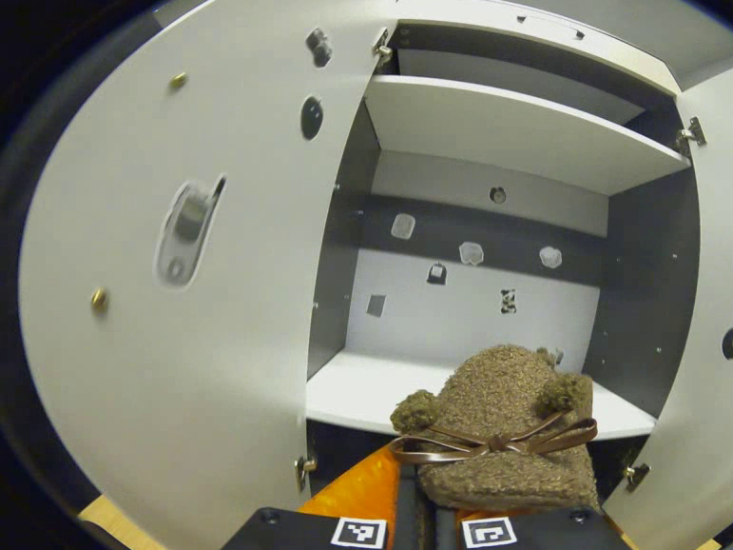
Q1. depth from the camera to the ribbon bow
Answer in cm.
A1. The ribbon bow lies at roughly 8.7cm from the camera.

